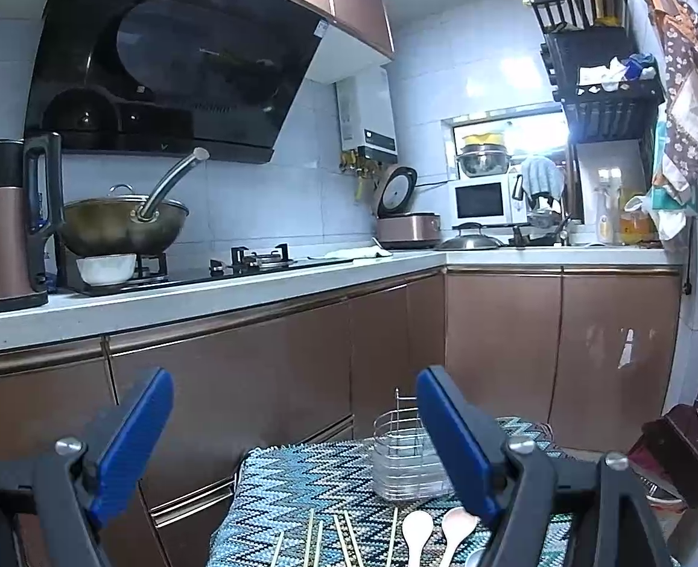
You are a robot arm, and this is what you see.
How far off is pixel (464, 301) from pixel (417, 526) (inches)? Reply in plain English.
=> approx 38.9 inches
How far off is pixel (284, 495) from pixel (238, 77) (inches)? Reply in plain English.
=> approx 42.5 inches
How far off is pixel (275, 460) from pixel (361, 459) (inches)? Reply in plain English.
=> approx 6.4 inches
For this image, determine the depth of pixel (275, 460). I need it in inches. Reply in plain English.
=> 25.3 inches from the camera.
